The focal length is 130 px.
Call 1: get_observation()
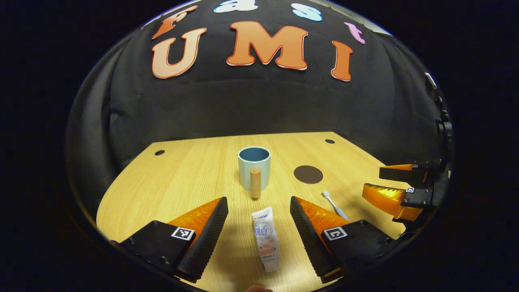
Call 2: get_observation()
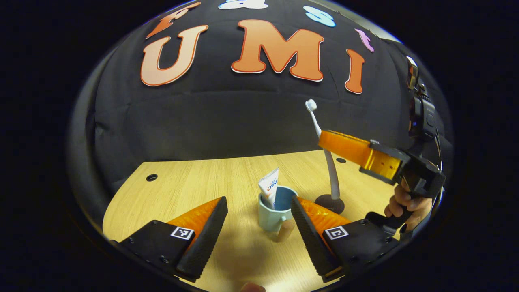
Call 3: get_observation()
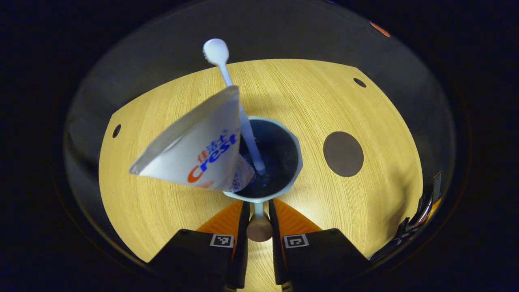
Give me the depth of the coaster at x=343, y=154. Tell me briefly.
Approximately 23.2cm.
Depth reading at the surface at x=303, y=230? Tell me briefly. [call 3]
Somewhere near 8.0cm.
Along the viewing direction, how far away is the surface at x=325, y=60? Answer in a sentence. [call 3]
The surface at x=325, y=60 sits about 31.8cm away.
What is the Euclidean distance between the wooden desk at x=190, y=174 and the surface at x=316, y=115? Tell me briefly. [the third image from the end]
Approximately 69.9cm.
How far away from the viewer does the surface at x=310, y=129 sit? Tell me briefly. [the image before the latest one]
Looks like 57.6cm.
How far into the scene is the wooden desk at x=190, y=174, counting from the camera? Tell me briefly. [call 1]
Roughly 35.2cm.
